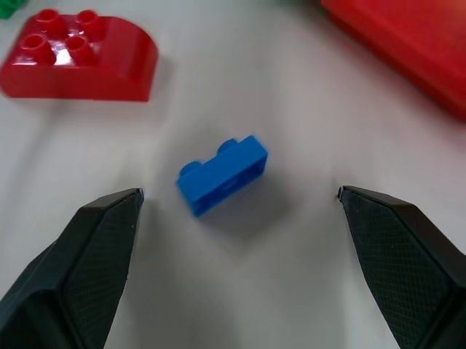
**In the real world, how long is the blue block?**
1.2 inches

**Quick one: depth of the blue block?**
3.5 inches

